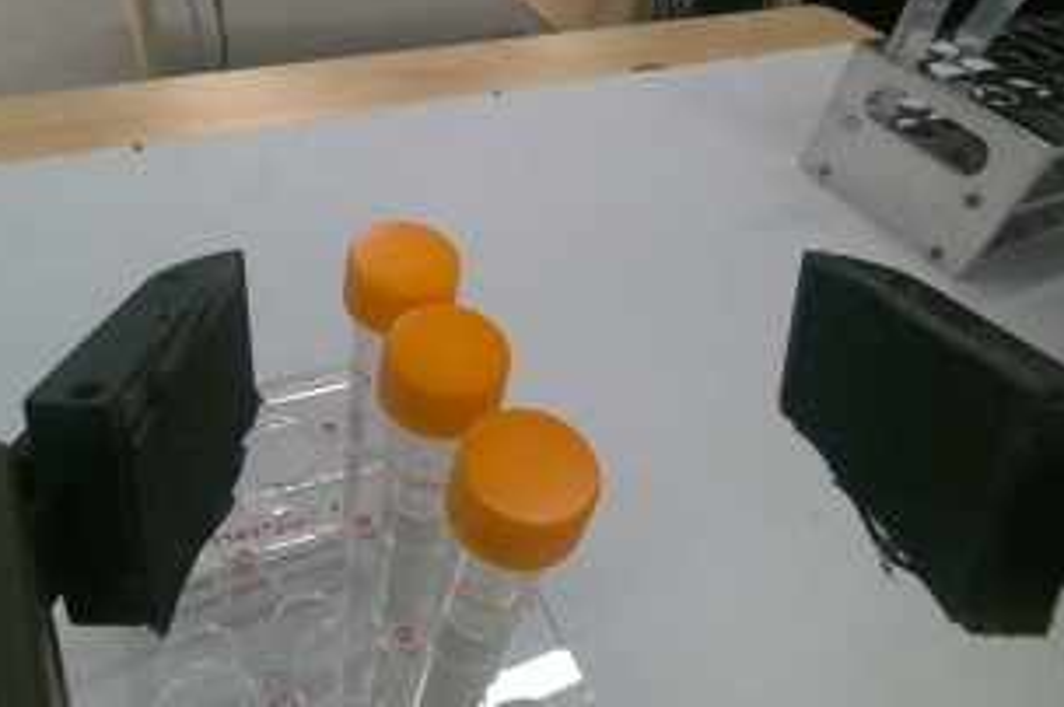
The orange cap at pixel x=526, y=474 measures 2 cm across.
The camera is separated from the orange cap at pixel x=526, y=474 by 11 cm.
